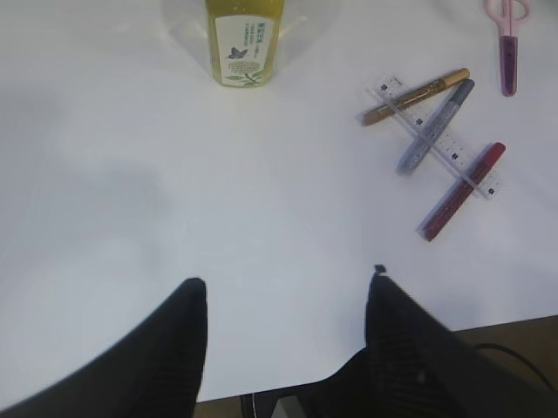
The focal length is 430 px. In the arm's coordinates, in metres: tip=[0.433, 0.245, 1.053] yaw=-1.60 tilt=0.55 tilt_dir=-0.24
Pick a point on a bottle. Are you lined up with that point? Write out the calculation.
Bottle: at (242, 26)
Spot straight below the gripper: (244, 279)
Error right in the picture ≈ -0.010 m
Error up in the picture ≈ 0.187 m
Picture right, in the arm's axes = (cos(yaw), sin(yaw)) = (cos(-1.60), sin(-1.60)) = (-0.029, -1.000)
Picture up, in the arm's axes = (-sin(yaw), cos(yaw)) = (1.000, -0.029)
Move = error right × picture right + error up × picture up = -0.010 × (-0.029, -1.000) + 0.187 × (1.000, -0.029) = (0.187, 0.005) m
Target = tip + move = (0.433, 0.245) + (0.187, 0.005) = (0.620, 0.250) m
Distance to move = √(0.187² + 0.005²) = 0.187 m
Lined up (within 0.02 m)? 0.187 ≥ 0.02, so no
